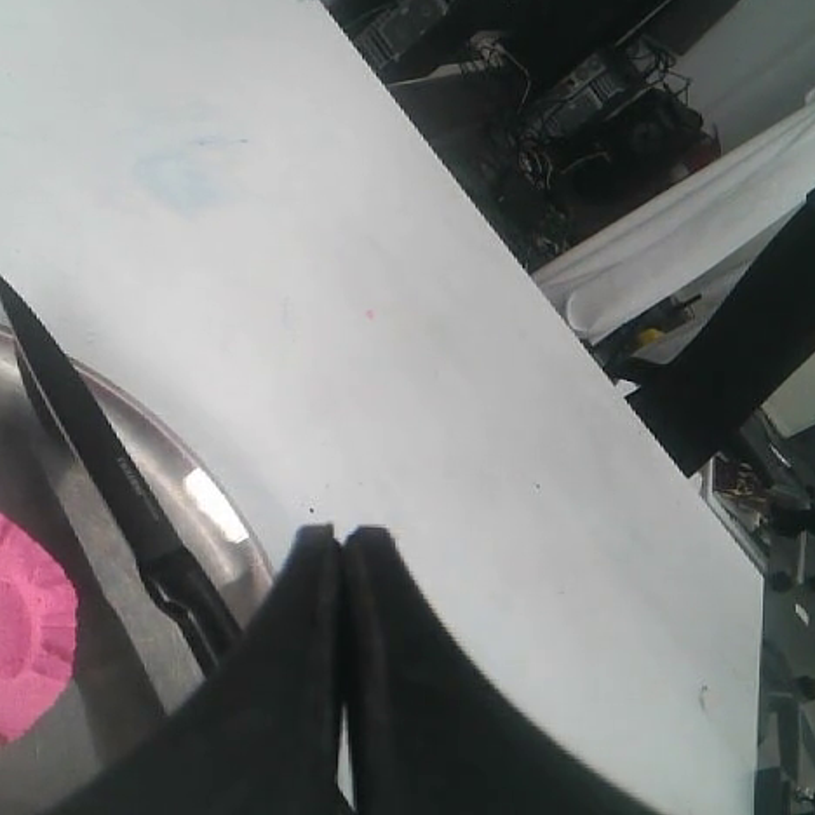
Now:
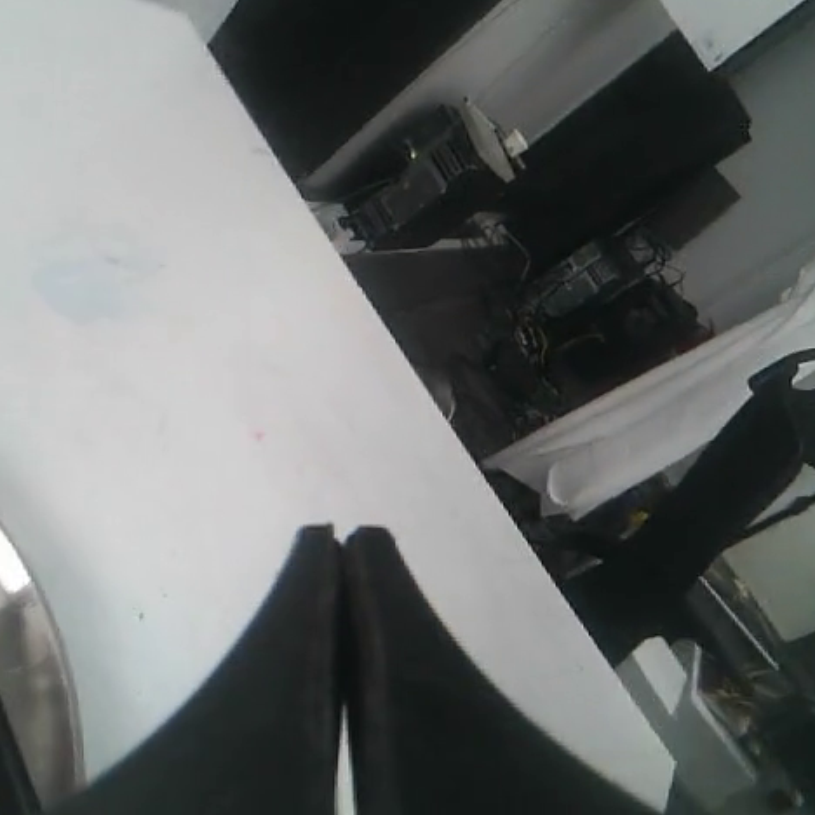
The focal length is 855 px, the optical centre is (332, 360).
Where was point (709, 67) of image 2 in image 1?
out of view
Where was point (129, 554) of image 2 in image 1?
[288, 454]
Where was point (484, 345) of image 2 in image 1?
[491, 176]
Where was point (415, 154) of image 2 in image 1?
out of view
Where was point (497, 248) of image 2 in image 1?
[496, 70]
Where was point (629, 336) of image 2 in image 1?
[635, 153]
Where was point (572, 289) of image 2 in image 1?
[575, 108]
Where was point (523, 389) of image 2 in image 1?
[532, 218]
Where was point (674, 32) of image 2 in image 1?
out of view
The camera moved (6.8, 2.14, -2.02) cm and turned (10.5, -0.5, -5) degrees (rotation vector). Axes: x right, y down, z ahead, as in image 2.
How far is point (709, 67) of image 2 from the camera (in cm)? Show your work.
Same point in image 1: out of view, so can't triangulate
Depth by eye ≈ 286.8 cm
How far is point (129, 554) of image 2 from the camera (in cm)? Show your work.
Same point in image 1: (288, 454)
Lens distortion: small
Corrected for the turn = (288, 454) rotated by (-10.5, 0.5, 5) degrees = (279, 613)
Parallax in x = 279 - 129 = 150 px
Pixels from centre = 279 - 332 = -53 px
Depth = (focal length * move right - pixels from centre * move ahead) / parallax = (855 * 6.8 - (-53) * (-2.02)) / 150 = (5814 - 107.06) / 150 = 5706.94 / 150 = 38.0 cm
